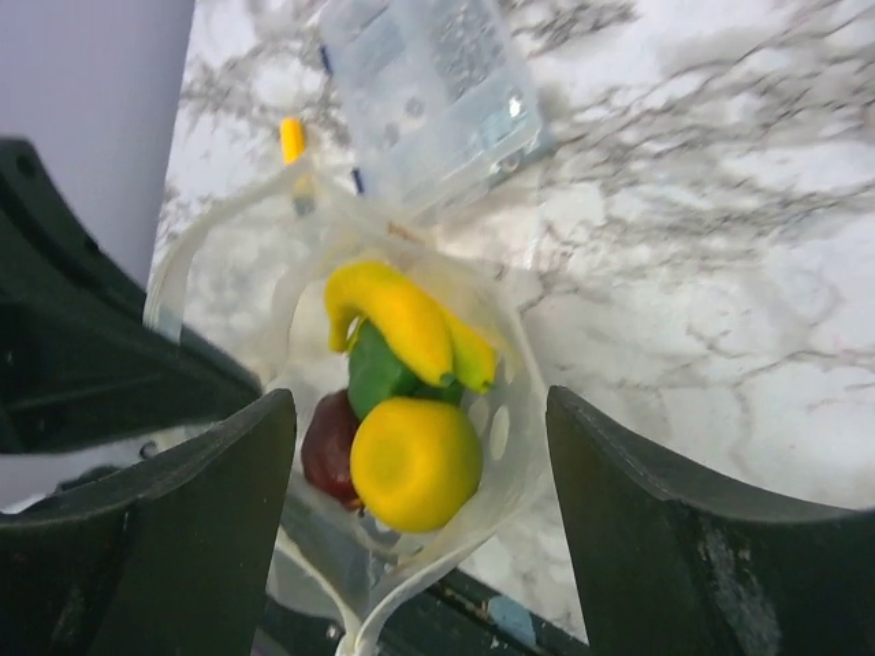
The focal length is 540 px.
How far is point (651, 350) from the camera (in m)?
0.31
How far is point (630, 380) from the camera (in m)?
0.31
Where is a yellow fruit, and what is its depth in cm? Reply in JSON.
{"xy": [417, 454], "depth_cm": 27.1}
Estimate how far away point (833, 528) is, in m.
0.04
